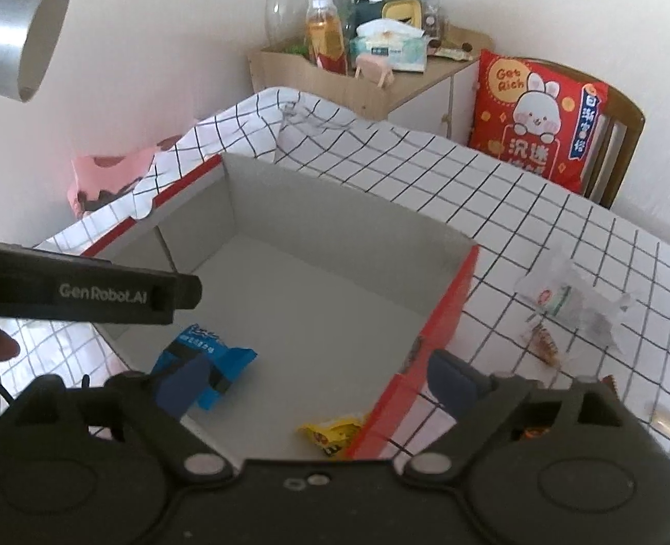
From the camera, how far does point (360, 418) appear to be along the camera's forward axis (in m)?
0.281

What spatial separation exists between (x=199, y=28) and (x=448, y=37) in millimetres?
685

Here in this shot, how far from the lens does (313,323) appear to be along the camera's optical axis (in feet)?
1.153

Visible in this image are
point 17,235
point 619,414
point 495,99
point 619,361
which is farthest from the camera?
point 495,99

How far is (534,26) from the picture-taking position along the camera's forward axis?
0.768m

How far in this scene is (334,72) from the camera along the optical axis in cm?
61.5

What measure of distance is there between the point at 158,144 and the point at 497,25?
0.928 meters

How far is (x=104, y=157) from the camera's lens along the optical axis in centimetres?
57.2

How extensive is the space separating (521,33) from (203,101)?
2.782 feet

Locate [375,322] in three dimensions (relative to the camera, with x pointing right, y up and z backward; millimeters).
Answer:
(37, -45, -346)

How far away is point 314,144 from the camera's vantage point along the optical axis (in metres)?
0.563

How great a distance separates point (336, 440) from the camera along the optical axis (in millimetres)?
236

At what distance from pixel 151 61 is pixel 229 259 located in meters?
0.453

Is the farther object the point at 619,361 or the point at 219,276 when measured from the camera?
the point at 219,276

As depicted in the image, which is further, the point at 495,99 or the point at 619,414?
the point at 495,99

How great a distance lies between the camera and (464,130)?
937 mm

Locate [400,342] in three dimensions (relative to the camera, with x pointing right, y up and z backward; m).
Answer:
(0.058, -0.061, -0.329)

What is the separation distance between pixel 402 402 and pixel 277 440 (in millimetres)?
106

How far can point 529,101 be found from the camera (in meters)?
0.797

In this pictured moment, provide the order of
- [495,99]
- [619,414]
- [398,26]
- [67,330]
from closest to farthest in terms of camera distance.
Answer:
[619,414], [67,330], [398,26], [495,99]

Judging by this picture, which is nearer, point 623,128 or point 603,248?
point 603,248

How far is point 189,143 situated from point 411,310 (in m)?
0.445

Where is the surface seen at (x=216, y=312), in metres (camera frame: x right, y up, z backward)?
(-0.117, -0.040, -0.366)
